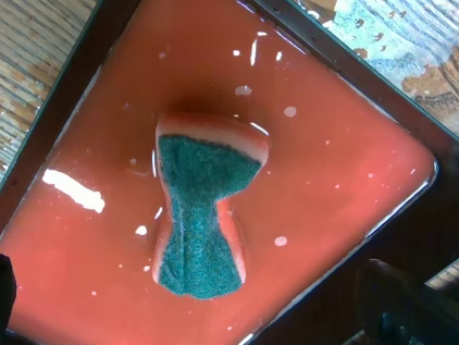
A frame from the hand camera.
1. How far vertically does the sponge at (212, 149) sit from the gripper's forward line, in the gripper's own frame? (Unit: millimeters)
5 up
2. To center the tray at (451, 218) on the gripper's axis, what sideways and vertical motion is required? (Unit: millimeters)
128 to the right and 30 down
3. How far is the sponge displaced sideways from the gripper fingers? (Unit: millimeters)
12 to the right
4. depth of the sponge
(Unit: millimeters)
153
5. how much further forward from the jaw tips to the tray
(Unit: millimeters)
65
